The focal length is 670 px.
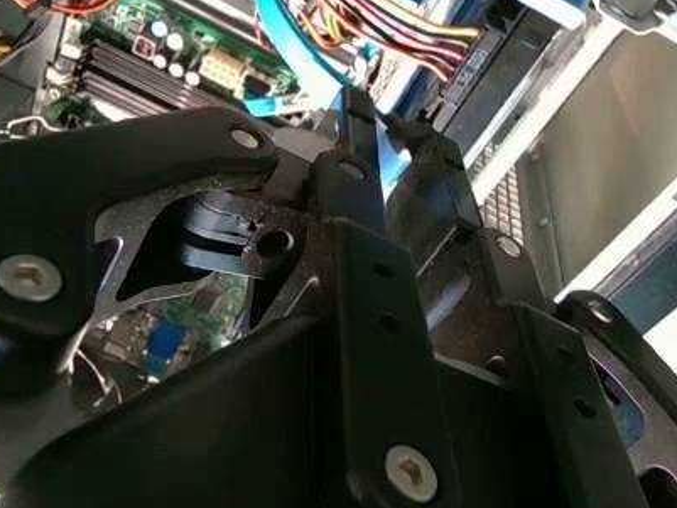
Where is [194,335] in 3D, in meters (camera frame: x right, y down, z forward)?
(-0.102, 0.057, 0.487)

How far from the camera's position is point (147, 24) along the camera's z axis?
0.334 m

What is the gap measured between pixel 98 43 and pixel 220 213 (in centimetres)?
27.4

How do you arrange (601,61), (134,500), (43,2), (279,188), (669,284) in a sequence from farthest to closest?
(601,61) > (43,2) > (669,284) > (279,188) > (134,500)

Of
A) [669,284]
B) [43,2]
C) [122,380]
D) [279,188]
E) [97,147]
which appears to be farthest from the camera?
[122,380]

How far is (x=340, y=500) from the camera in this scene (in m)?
0.063

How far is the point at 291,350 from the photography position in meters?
0.082

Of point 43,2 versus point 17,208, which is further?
point 43,2

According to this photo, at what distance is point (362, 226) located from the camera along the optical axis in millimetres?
102

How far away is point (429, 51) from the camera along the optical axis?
17.6cm

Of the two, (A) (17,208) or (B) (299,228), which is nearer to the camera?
(A) (17,208)

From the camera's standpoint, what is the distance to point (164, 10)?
12.90 inches

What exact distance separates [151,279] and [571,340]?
0.066 metres

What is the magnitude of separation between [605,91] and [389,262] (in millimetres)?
247

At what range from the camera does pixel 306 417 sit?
0.075 m

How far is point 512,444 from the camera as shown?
0.085m

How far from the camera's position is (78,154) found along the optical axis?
0.089 metres

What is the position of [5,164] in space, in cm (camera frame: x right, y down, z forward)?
(-4.1, -1.1, 8.2)

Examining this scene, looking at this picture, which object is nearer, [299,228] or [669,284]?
[299,228]

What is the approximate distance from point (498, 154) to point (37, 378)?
0.509 feet

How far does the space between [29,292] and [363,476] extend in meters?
0.038

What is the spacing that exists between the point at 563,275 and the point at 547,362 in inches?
7.26

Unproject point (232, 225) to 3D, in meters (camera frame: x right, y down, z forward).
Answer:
(-0.017, -0.005, 0.110)
